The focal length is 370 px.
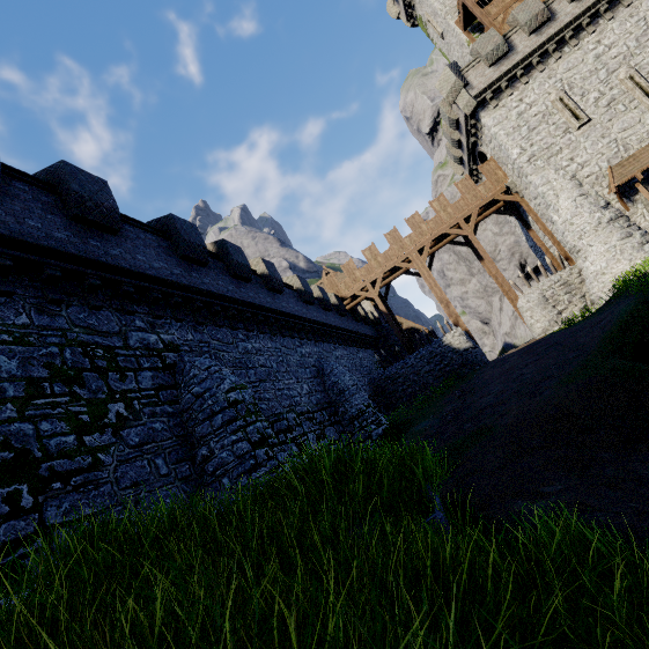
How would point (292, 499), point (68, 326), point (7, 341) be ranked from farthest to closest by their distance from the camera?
1. point (68, 326)
2. point (7, 341)
3. point (292, 499)

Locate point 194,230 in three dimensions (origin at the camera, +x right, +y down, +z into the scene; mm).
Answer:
(-5099, -3648, 14883)

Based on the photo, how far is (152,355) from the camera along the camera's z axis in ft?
34.5

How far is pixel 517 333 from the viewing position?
52.7 meters

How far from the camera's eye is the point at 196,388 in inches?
408

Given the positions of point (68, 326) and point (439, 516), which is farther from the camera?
point (68, 326)

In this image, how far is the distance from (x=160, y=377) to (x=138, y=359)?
0.76 metres

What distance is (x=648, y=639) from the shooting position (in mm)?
2360

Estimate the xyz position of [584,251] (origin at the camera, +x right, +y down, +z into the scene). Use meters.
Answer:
(14.76, -4.07, 20.91)

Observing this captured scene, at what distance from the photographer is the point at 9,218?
28.3 feet

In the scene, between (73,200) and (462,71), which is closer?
(73,200)

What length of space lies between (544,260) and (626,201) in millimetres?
8980

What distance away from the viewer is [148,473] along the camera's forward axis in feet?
27.2

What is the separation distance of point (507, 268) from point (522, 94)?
32860 mm

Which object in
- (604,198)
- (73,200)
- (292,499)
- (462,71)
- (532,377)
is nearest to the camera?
(292,499)

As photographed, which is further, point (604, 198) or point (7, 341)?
point (604, 198)

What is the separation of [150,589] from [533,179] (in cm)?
2628

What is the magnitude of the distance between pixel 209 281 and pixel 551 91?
75.4 ft

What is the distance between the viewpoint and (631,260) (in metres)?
19.2

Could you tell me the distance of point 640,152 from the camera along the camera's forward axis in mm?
20150

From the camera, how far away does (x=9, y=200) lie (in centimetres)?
891

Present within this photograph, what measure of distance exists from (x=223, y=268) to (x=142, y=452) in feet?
31.2

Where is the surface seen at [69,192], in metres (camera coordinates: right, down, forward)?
(-6.84, -3.51, 10.26)
